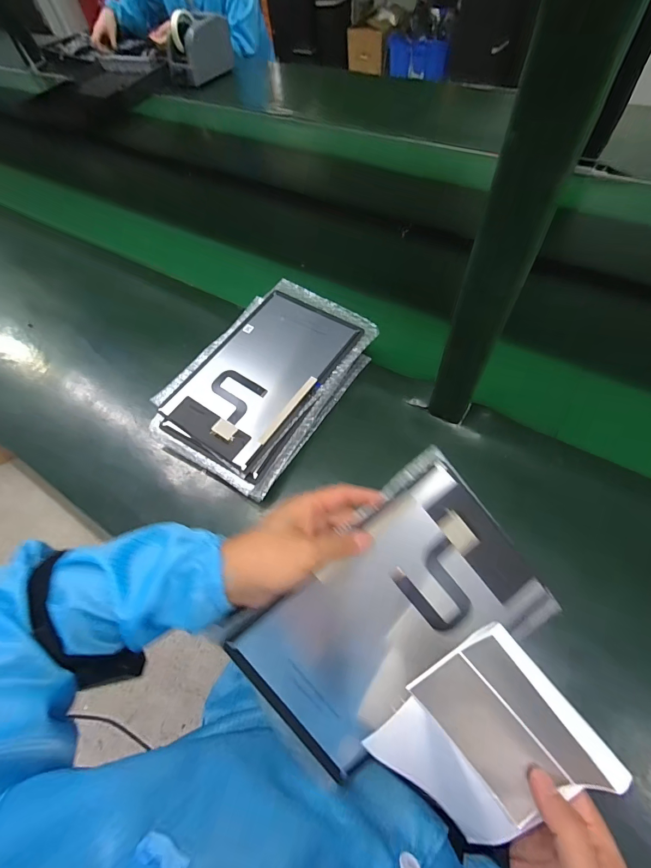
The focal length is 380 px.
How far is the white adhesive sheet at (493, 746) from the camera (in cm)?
28.0
